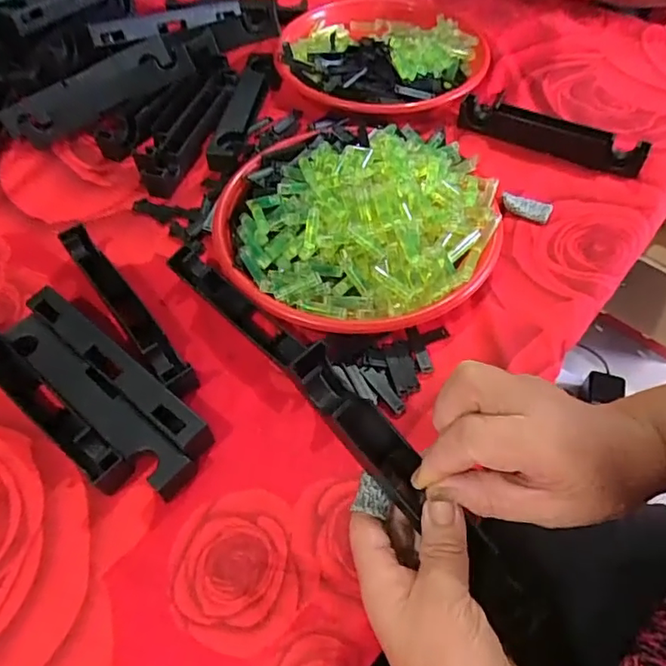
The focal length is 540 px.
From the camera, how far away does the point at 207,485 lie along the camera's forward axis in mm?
382

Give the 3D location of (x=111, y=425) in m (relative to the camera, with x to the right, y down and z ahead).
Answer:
(-0.159, 0.066, 0.388)

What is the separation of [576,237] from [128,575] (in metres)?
0.468

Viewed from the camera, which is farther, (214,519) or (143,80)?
(143,80)

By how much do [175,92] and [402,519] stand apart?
0.495 m

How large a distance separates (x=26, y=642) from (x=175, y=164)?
421mm

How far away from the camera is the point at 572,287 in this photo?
0.476m

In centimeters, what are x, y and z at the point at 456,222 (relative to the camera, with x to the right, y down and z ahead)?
(10.7, -9.6, 46.7)

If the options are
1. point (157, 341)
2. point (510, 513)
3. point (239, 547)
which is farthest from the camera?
point (157, 341)

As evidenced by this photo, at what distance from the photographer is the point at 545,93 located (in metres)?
0.667

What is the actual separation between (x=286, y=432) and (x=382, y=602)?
161 mm

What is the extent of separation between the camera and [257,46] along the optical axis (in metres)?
0.643

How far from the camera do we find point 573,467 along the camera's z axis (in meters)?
0.246

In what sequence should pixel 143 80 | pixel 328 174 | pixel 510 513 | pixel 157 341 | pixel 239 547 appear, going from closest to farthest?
pixel 510 513 < pixel 239 547 < pixel 157 341 < pixel 328 174 < pixel 143 80

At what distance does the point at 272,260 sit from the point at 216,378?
0.359 ft

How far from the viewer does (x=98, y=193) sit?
0.553 metres

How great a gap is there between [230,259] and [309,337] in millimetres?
99

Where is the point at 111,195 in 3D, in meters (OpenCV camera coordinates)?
(-0.225, -0.140, 0.550)

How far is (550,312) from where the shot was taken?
0.460 m

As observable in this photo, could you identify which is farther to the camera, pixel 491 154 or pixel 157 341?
pixel 491 154

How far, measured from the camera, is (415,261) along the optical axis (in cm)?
44.5

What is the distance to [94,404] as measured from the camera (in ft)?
1.305

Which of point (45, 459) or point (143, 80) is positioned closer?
point (45, 459)
